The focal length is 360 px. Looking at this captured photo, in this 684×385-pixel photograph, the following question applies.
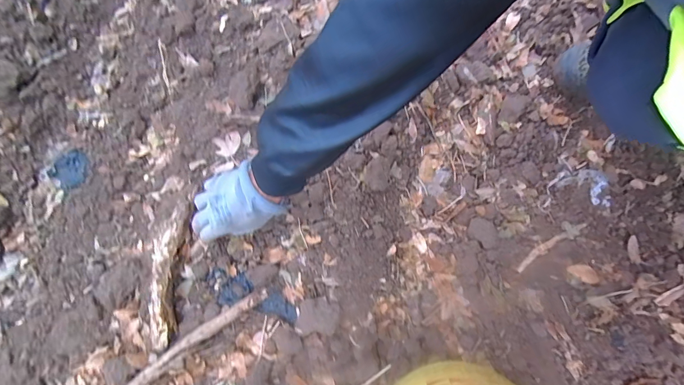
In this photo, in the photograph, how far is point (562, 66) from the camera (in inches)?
21.14

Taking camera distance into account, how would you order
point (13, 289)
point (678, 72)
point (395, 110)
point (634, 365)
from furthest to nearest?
point (13, 289)
point (634, 365)
point (395, 110)
point (678, 72)

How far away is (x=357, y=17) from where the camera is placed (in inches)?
9.94

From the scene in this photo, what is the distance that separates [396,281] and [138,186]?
0.434 metres

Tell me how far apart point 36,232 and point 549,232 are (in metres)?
0.813

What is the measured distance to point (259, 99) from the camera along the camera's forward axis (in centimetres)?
56.4

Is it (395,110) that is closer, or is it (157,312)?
(395,110)

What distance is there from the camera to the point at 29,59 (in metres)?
0.611

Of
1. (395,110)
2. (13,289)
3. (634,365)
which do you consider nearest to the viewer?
(395,110)

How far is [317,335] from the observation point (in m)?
0.523

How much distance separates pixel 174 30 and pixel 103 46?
0.172 metres

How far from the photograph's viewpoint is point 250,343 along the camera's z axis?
52.0cm

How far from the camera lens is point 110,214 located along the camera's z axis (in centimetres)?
56.4

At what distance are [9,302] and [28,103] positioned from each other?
12.65 inches

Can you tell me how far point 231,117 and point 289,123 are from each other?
9.31 inches

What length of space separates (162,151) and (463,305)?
0.535m

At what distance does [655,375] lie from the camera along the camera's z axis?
0.480 metres

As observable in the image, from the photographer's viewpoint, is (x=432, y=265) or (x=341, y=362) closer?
(x=341, y=362)

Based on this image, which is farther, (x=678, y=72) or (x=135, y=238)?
(x=135, y=238)

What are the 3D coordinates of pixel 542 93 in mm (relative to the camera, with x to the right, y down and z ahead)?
(323, -160, 586)

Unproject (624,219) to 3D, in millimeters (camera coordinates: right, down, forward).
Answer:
(408, 39, 526)

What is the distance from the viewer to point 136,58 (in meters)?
0.610

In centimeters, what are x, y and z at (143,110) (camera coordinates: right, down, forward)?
(-32.9, -13.6, 60.2)
